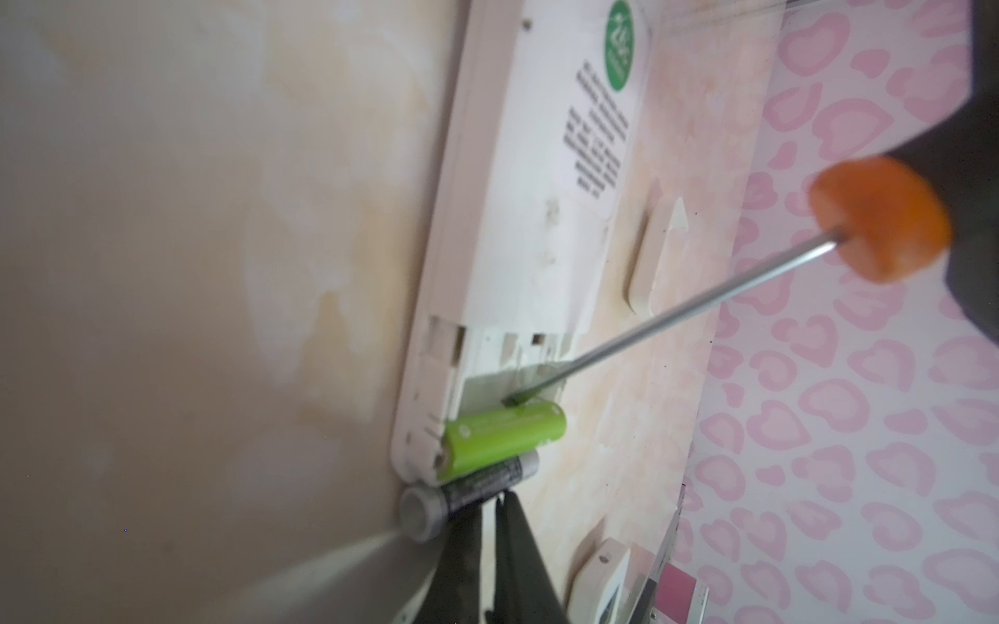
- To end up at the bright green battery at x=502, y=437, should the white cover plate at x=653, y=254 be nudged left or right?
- Left
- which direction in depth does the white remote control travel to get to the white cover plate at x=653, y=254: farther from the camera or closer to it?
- Farther
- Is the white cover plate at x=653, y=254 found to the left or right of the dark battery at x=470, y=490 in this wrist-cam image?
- Right
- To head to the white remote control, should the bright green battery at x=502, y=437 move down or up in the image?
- Up
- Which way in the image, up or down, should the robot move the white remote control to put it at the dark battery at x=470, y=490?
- Down
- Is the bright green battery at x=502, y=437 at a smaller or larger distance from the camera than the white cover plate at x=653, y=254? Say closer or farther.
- Closer
